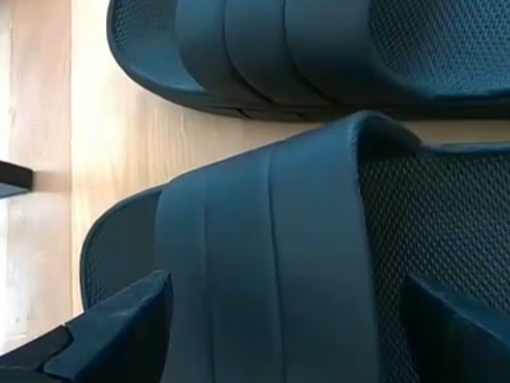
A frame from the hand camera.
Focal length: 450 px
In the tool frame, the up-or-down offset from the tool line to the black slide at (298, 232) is 0.7 inches up.
